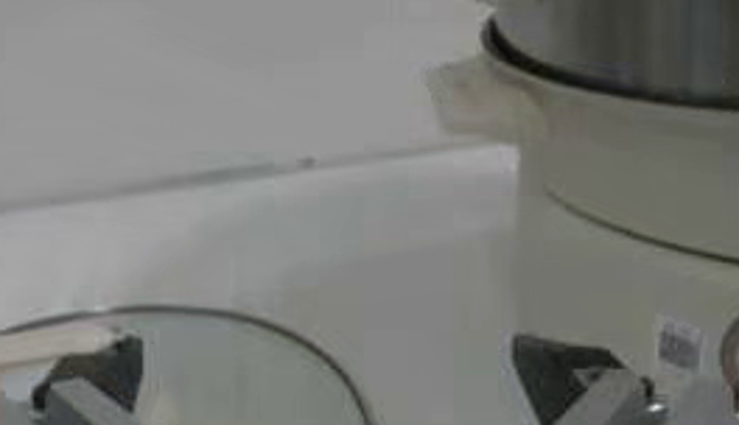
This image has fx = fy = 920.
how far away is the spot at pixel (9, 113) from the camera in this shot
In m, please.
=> 0.671
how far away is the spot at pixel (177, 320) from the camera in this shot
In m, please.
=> 0.508
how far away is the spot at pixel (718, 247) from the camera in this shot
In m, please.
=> 0.334
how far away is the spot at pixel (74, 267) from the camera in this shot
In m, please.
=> 0.592
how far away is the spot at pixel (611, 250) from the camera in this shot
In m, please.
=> 0.367
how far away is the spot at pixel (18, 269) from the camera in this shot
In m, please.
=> 0.595
